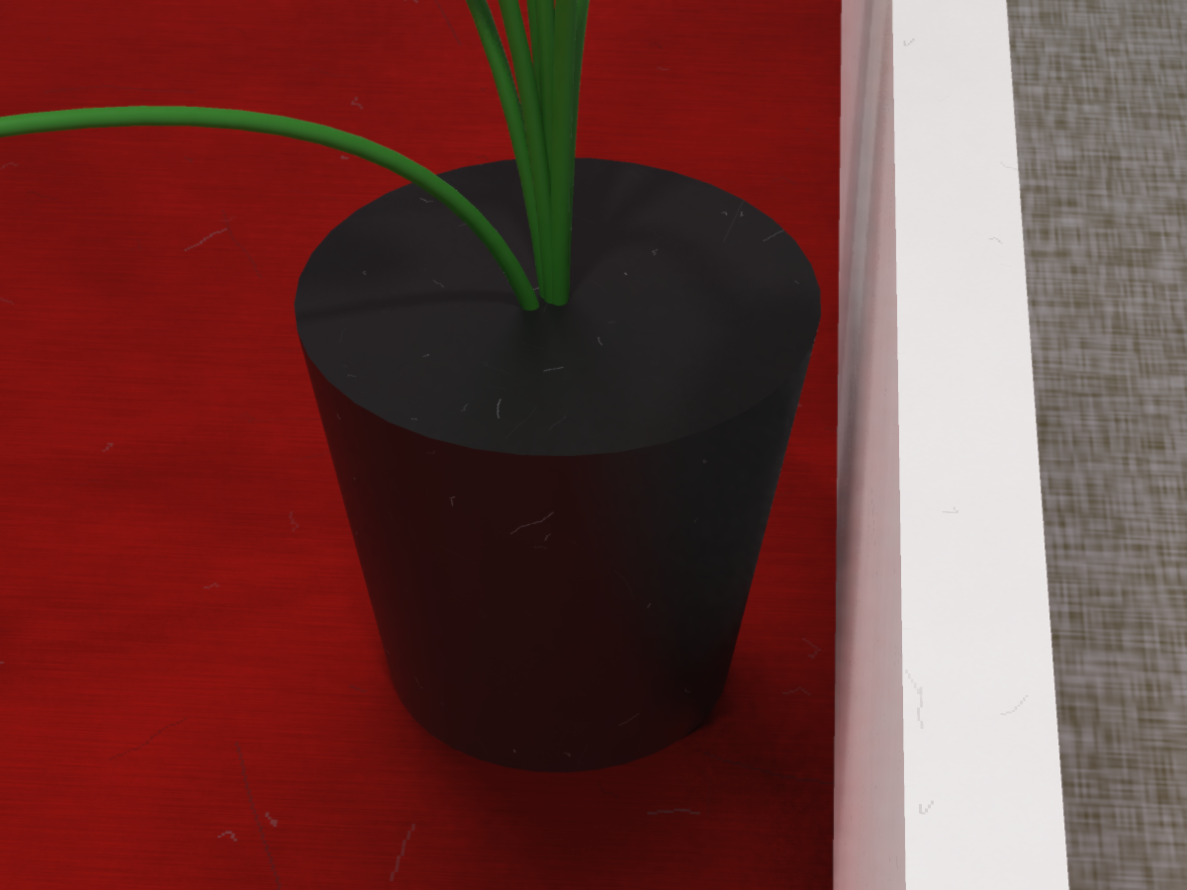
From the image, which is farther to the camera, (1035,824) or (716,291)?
(716,291)

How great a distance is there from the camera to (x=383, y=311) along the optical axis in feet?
2.38

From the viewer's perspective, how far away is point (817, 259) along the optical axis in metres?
0.93

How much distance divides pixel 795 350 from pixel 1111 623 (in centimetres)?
156.2

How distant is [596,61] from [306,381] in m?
0.18

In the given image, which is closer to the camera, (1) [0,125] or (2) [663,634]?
(1) [0,125]

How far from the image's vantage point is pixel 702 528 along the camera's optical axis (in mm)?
715

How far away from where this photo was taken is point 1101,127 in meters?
2.75

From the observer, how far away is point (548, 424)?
692mm

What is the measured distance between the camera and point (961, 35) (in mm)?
575

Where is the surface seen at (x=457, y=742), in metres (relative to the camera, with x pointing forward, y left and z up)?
(0.763, 0.031, -0.068)

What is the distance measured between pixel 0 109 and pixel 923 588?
0.59 metres

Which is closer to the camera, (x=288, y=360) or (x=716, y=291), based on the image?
(x=716, y=291)

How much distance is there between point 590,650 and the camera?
729 mm

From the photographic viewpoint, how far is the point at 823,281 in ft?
3.02

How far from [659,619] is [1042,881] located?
0.32 metres

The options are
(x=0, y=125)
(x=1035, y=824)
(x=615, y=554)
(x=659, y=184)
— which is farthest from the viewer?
(x=659, y=184)

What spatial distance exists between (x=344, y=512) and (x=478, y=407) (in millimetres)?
147

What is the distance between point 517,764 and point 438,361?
0.10 m

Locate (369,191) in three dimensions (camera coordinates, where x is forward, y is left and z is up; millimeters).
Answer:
(956, 65, 73)

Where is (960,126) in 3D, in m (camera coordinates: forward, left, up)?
(0.551, -0.061, 0.053)

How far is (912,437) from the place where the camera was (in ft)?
1.58

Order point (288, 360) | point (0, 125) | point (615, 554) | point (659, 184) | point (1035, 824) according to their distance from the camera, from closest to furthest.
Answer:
point (1035, 824)
point (0, 125)
point (615, 554)
point (659, 184)
point (288, 360)
